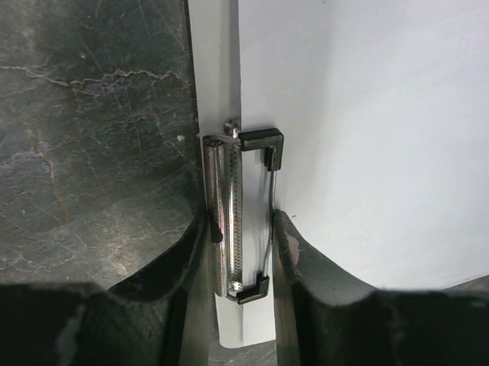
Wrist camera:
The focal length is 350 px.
The approach-axis offset between the TCP and the metal clip near (224, 146) is 0.3 inches.
